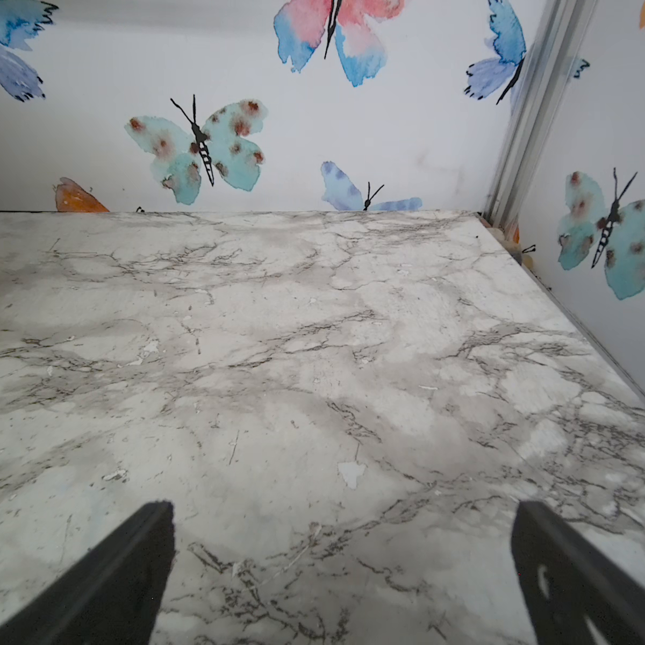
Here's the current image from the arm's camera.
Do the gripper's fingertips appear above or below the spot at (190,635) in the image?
Above.

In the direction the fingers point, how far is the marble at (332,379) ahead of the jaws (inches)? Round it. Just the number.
6

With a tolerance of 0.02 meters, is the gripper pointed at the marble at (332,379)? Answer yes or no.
No.

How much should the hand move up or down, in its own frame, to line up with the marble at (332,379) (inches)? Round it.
2 down

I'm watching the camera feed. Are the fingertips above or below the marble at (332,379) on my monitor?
Below.

